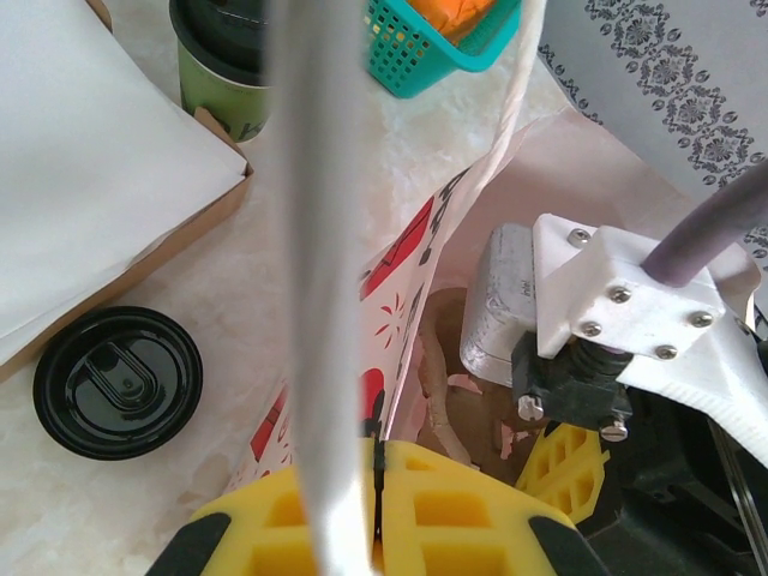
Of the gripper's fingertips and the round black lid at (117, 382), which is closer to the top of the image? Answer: the round black lid at (117, 382)
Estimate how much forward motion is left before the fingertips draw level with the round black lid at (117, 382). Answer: 6.5 in
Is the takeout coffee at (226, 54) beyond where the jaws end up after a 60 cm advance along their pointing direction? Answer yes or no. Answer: no
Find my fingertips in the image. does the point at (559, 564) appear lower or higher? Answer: lower
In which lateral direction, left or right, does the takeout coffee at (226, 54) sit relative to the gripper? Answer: left
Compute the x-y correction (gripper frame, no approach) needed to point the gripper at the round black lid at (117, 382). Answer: left: 6.4 in / down: 4.1 in
